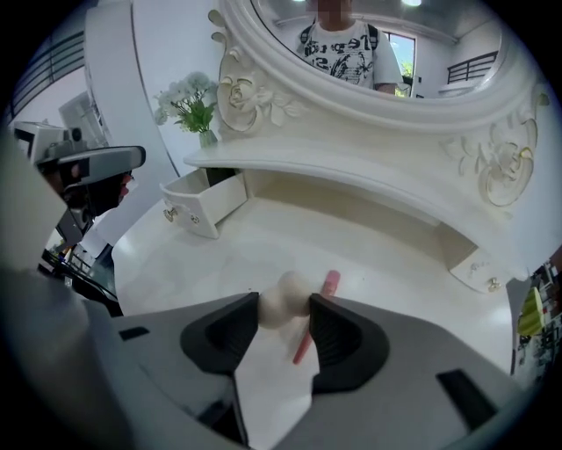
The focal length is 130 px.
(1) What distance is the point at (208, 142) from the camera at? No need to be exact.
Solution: 30 centimeters.
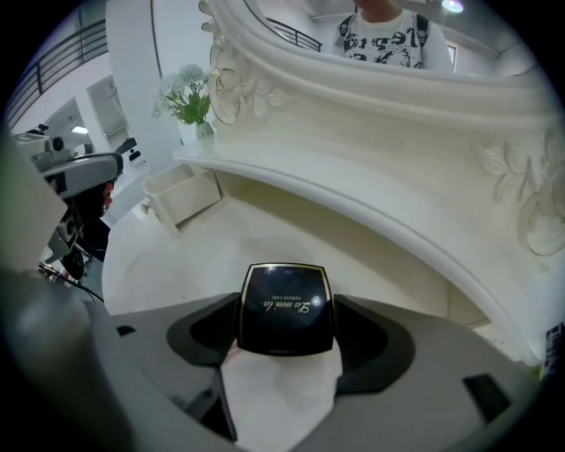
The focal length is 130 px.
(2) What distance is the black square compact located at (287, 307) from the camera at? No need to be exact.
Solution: 10 centimeters.
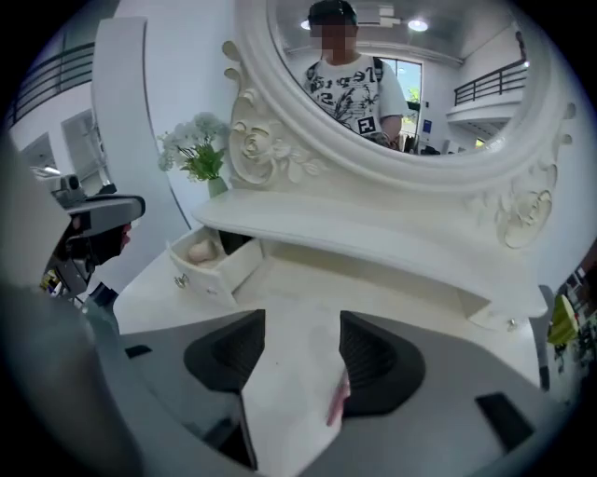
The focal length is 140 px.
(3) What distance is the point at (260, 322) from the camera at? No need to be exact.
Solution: 8 centimeters.
